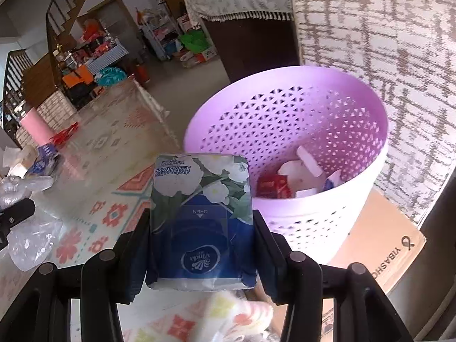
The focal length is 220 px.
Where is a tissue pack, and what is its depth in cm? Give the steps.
Pixel: (200, 214)
Endpoints: (150, 221), (253, 221)
Apparent size = 253 − 150 = 103 px
True size ≈ 5.0 cm
Distance from the camera = focal length × true size ÷ apparent size = 220 × 5.0 ÷ 103 = 10.7 cm
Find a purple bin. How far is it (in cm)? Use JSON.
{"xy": [338, 231], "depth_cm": 16.8}
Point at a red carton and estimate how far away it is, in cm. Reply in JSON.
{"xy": [272, 187], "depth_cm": 32.3}
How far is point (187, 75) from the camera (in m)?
2.700
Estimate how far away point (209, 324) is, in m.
0.112
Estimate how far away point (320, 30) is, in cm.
32.9
